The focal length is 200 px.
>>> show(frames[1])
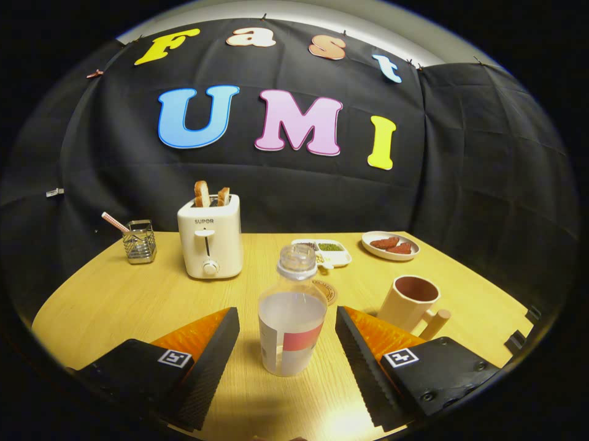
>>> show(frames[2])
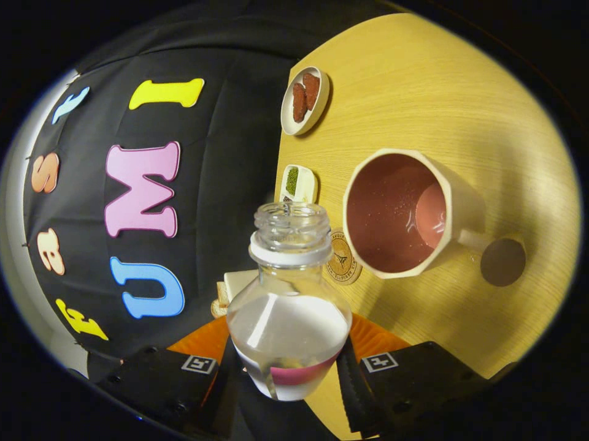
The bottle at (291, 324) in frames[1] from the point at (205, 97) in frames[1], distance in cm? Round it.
82 cm
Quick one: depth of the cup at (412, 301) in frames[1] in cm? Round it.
20 cm
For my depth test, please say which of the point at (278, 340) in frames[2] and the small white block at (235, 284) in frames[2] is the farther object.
the small white block at (235, 284) in frames[2]
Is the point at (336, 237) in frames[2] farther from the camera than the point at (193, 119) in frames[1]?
no
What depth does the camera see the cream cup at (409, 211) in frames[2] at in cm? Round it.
16 cm
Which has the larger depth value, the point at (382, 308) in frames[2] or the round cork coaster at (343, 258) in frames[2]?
the round cork coaster at (343, 258) in frames[2]
